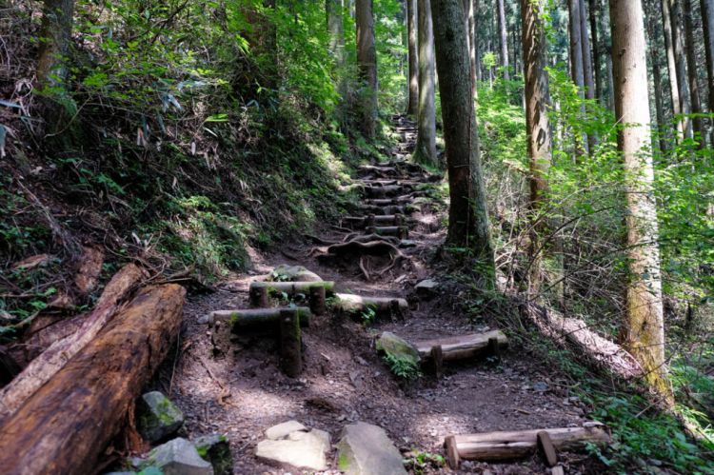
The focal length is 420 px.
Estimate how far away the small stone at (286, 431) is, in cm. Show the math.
Edge pixels: (265, 437), (301, 423)
Physical size ≈ 25.7 cm
Apparent size = sqrt((301 - 265)^2 + (437 - 423)^2) = 39 px
Distance = focal length * physical size / apparent size = 420 * 25.7 / 39 = 276.8 cm
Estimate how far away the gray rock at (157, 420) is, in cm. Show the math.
Edge pixels: (155, 390), (155, 443)
Physical size ≈ 30.7 cm
Apparent size = 443 - 390 = 53 px
Distance = focal length * physical size / apparent size = 420 * 30.7 / 53 = 243.3 cm
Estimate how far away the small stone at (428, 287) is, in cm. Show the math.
Edge pixels: (414, 286), (438, 287)
Physical size ≈ 32.3 cm
Apparent size = sqrt((438 - 414)^2 + (287 - 286)^2) = 24 px
Distance = focal length * physical size / apparent size = 420 * 32.3 / 24 = 565.2 cm
